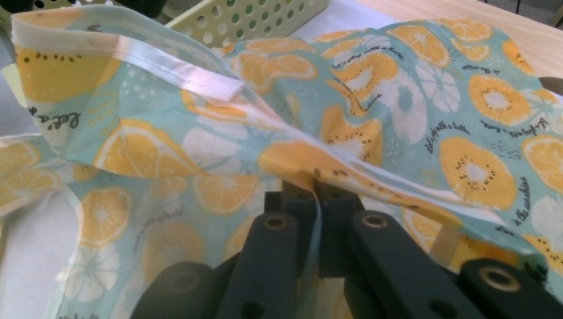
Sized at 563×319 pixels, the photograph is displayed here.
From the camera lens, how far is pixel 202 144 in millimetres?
117

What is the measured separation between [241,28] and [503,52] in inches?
9.04

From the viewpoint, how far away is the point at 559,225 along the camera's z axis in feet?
0.577

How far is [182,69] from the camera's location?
0.443ft

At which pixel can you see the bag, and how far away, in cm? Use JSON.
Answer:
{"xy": [372, 125], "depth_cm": 19.7}

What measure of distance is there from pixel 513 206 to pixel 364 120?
0.110 metres

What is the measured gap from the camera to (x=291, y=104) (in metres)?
0.189

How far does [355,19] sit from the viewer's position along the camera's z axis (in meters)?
0.300

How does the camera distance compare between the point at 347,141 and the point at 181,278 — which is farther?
the point at 347,141

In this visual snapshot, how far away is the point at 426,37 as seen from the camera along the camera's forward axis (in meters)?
0.238

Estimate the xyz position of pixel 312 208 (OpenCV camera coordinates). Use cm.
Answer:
(0.9, 1.4, 8.5)

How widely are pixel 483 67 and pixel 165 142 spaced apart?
0.259 metres

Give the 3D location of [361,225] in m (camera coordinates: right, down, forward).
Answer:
(0.020, 0.017, 0.072)

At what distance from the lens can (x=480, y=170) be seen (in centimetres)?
19.9

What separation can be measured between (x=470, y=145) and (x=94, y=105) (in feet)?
0.795

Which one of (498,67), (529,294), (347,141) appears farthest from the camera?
(498,67)

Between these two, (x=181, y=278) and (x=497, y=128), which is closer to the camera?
(x=181, y=278)

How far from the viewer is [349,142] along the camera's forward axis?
19.2 cm
